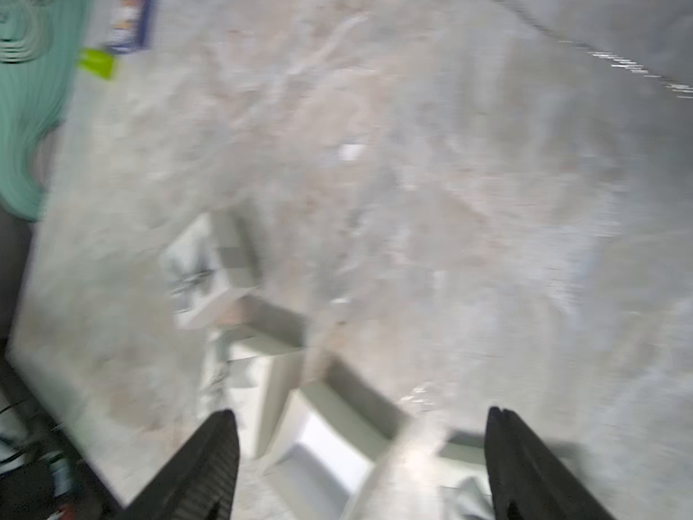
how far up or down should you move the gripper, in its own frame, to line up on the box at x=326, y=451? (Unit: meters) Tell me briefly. Go 0.187 m down.
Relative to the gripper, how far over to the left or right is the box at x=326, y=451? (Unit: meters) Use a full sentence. The horizontal offset in the image from the tool tip to the box at x=326, y=451 is 0.022 m left.
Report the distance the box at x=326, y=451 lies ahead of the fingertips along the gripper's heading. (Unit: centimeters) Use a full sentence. Projected onto the approach axis, the distance from the fingertips to the box at x=326, y=451 comes to 11.9 cm.
